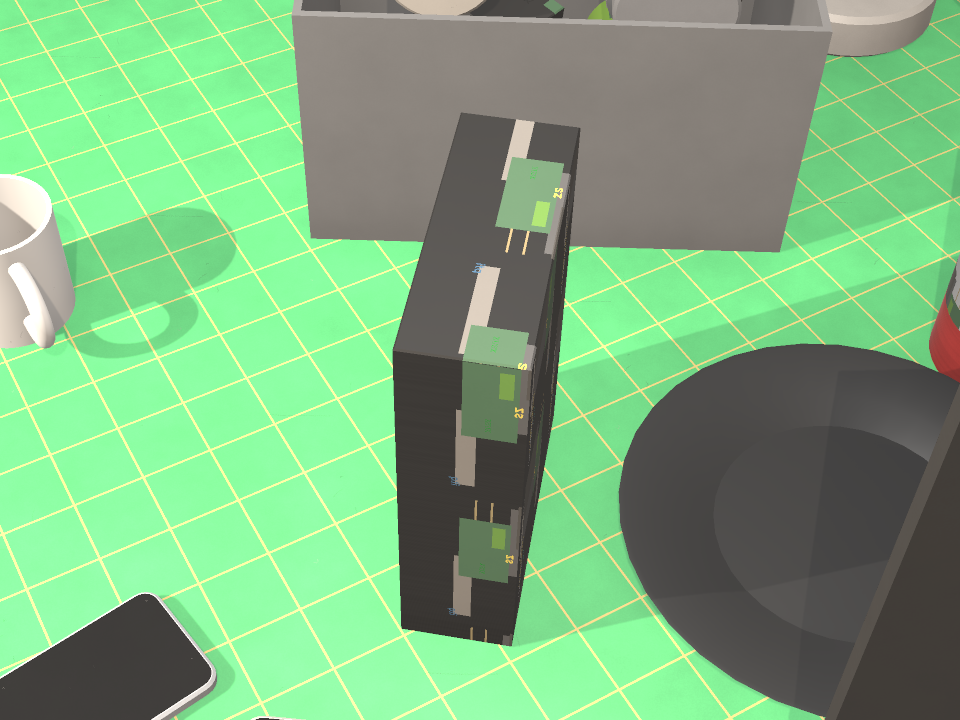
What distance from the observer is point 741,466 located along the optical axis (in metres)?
0.828

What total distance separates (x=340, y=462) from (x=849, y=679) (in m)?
0.356

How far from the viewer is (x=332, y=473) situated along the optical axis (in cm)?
82.4

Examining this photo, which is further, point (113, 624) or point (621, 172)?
point (621, 172)

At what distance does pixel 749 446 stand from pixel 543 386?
0.189 metres

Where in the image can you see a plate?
(779, 505)

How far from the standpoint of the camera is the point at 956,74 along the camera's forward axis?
3.535 feet

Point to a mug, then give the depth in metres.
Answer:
(31,267), 0.845 metres

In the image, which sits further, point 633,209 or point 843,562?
point 633,209

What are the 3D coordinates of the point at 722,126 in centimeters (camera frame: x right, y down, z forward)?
(14.3, -13.8, 87.4)

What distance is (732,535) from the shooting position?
2.614ft

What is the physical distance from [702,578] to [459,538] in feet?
0.500

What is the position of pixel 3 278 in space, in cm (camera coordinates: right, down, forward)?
(-26.9, -4.6, 83.9)

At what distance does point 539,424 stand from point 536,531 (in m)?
0.109

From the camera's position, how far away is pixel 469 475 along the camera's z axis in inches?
25.68

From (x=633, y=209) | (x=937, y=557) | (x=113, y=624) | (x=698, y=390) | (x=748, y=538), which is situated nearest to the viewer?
(x=937, y=557)

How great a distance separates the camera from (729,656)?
0.735 metres

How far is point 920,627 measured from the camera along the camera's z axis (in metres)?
0.522

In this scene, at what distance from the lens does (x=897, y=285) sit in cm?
93.2
